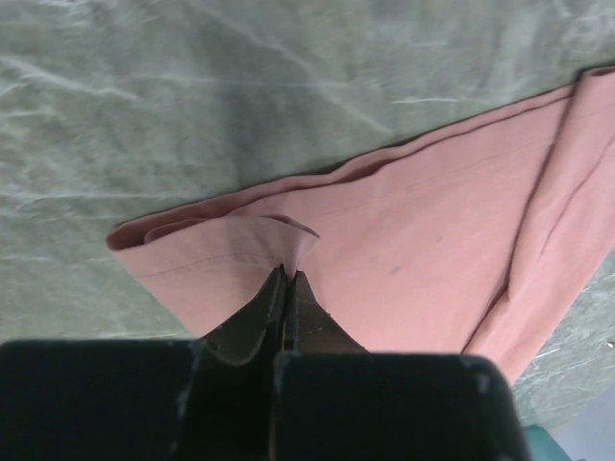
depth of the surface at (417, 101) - 158 millimetres
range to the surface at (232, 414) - 53 millimetres
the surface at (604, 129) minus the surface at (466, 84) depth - 35 millimetres
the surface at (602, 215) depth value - 252 millimetres
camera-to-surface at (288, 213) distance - 181 millimetres
